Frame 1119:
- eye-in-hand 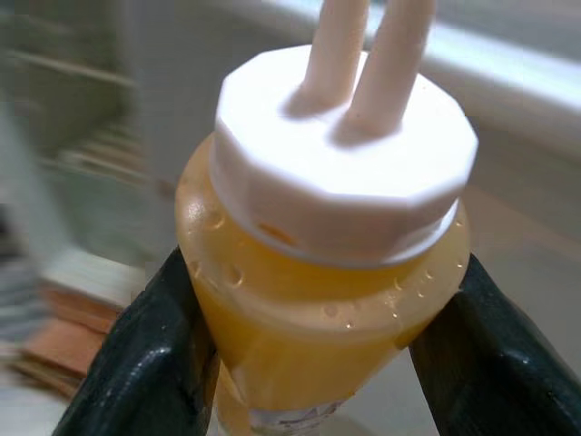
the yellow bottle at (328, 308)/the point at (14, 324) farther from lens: the point at (14, 324)
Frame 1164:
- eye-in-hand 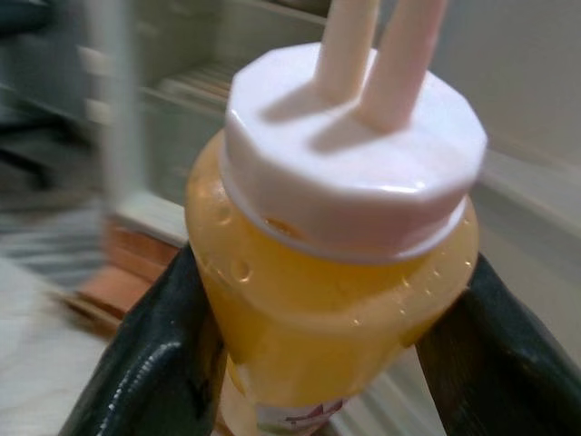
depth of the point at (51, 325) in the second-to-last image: 824 millimeters
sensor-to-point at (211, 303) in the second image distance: 63 millimeters
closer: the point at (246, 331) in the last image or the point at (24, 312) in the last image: the point at (246, 331) in the last image
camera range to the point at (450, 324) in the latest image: 65 millimeters
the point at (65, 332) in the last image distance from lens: 782 millimeters
